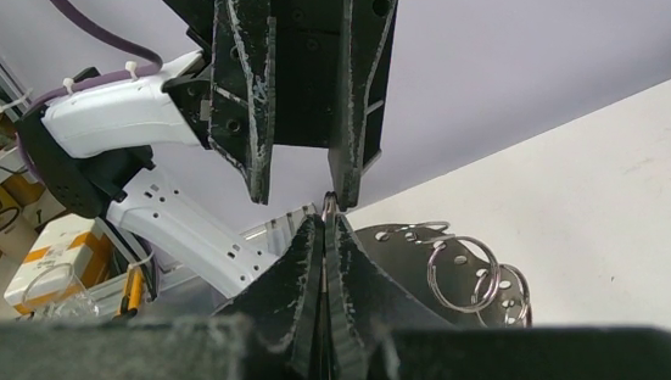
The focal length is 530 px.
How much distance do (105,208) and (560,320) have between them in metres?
0.50

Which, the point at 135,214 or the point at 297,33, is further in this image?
the point at 135,214

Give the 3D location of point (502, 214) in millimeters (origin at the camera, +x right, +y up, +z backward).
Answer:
(233, -34, -738)

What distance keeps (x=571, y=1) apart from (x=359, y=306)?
0.83 m

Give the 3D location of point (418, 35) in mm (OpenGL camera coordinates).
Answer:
(121, 226, -761)

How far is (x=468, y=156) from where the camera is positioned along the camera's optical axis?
2.951 ft

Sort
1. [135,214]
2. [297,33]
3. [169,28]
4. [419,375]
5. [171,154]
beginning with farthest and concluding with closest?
1. [171,154]
2. [169,28]
3. [135,214]
4. [297,33]
5. [419,375]

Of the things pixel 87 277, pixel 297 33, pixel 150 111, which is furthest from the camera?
pixel 87 277

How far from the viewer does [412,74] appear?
0.79 meters

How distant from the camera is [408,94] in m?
0.81

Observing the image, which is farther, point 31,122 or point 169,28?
point 169,28

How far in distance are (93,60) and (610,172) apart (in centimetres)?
72.2

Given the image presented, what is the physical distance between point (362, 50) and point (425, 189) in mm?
660

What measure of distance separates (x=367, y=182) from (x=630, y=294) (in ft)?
1.40

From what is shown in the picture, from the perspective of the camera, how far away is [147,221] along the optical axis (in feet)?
1.75

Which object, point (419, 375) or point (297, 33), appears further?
point (297, 33)

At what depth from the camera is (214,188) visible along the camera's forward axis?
0.87 metres

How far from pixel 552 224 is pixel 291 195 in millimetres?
414

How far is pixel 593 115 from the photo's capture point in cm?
83.2

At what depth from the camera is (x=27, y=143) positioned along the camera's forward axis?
476 millimetres

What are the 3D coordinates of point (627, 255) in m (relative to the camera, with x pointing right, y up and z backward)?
(0.343, -0.076, -0.622)

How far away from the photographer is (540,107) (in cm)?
87.2

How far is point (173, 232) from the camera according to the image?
54.6 centimetres
